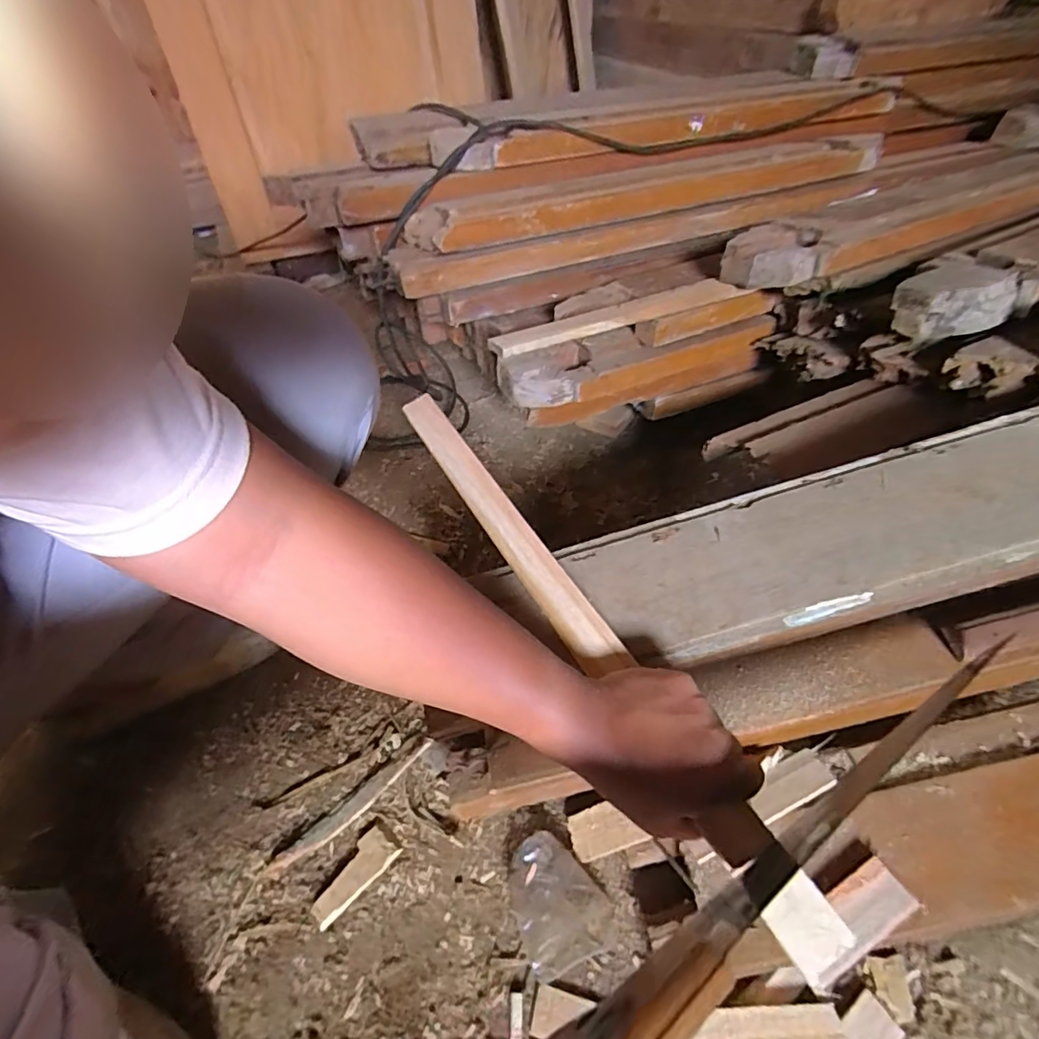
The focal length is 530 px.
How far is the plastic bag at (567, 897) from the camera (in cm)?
46.7
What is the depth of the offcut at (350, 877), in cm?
48.2
